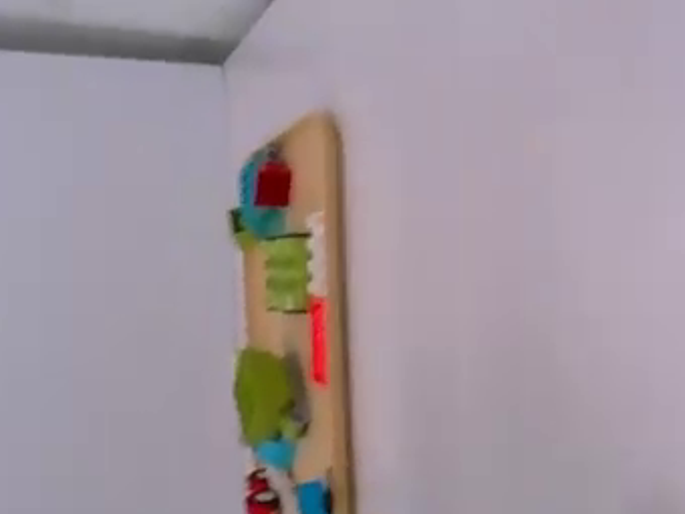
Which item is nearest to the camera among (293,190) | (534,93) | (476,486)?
(534,93)

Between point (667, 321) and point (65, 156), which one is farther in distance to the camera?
point (65, 156)

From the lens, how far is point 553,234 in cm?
33.4

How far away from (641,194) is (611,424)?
9.0 cm

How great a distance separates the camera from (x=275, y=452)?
698mm

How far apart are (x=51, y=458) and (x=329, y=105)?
49.8cm

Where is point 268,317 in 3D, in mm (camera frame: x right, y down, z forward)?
(-68, 58, 761)

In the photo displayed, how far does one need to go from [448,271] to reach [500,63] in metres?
0.11

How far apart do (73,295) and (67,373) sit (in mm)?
83

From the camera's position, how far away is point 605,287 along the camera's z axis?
299mm

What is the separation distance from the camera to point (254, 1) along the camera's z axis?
0.79m

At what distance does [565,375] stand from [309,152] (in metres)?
0.36

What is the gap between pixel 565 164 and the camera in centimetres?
32.6

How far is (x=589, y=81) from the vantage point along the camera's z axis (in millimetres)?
310

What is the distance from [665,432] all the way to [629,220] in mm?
79

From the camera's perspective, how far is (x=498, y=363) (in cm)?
37.8

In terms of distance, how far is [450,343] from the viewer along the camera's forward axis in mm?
428

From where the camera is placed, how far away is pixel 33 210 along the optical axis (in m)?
0.86

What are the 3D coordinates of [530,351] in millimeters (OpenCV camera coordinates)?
(85, 43, 350)

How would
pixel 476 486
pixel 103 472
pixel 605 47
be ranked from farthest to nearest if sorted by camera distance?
pixel 103 472
pixel 476 486
pixel 605 47

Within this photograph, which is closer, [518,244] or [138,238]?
[518,244]

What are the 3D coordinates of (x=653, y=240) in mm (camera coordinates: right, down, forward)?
(111, -6, 274)
